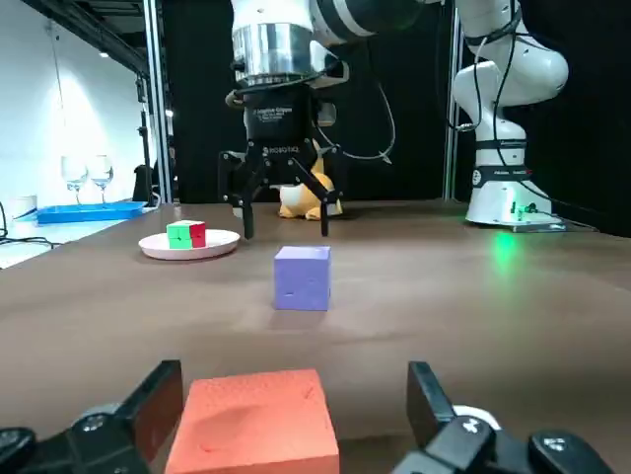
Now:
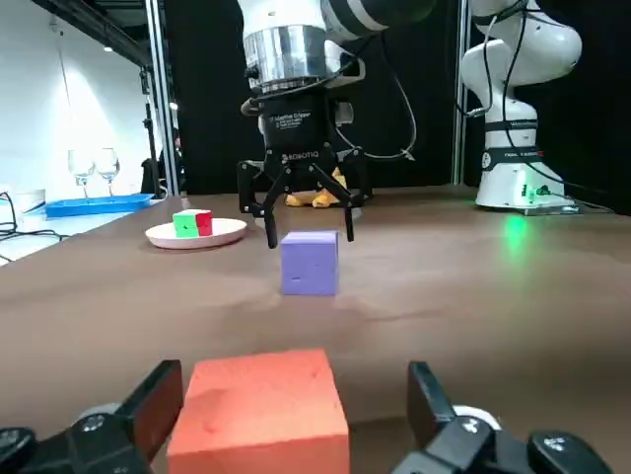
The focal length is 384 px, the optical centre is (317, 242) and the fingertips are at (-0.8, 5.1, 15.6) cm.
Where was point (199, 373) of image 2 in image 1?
[195, 391]
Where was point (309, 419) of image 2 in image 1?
[301, 440]
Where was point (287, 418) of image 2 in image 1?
[280, 439]
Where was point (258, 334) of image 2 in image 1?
[252, 349]
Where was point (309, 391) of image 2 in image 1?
[301, 412]
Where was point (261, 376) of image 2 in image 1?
[256, 396]
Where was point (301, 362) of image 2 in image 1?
[294, 382]
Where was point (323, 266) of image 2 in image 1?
[316, 281]
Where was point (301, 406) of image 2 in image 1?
[293, 427]
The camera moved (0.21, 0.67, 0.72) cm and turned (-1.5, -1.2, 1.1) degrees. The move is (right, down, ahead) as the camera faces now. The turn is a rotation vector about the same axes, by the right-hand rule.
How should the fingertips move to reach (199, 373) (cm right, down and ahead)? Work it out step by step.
Match in image 1: (195, 391)
Lens distortion: small
With the camera's turn undone = (195, 391) rotated by (1.5, 1.2, -1.1) degrees = (208, 381)
Disparity in x = 208 - 199 = 9 px, too small to triangulate
Depth by eye ≈ 16.8 cm
Right of the camera = (x - centre x) * depth / focal length = (199 - 317) * 16.8 / 384 = -5.2 cm
Down from the camera = (y - centre y) * depth / focal length = (373 - 242) * 16.8 / 384 = 5.7 cm
Offset = (right, down, depth) - fingertips = (-5.2, 5.7, 16.8) - (-0.8, 5.1, 15.6) = (-4.4, 0.6, 1.2) cm
Between the fingers? maybe
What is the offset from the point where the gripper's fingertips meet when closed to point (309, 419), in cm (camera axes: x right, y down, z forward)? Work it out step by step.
Match in image 1: (301, 440)
Lens distortion: small
With the camera's turn undone = (301, 440) rotated by (1.5, 1.2, -1.1) degrees = (313, 428)
Disparity in y = 428 - 419 = 9 px, too small to triangulate
Depth by eye ≈ 13.8 cm
Right of the camera = (x - centre x) * depth / focal length = (309 - 317) * 13.8 / 384 = -0.3 cm
Down from the camera = (y - centre y) * depth / focal length = (419 - 242) * 13.8 / 384 = 6.4 cm
Offset = (right, down, depth) - fingertips = (-0.3, 6.4, 13.8) - (-0.8, 5.1, 15.6) = (0.5, 1.3, -1.8) cm
Between the fingers? maybe
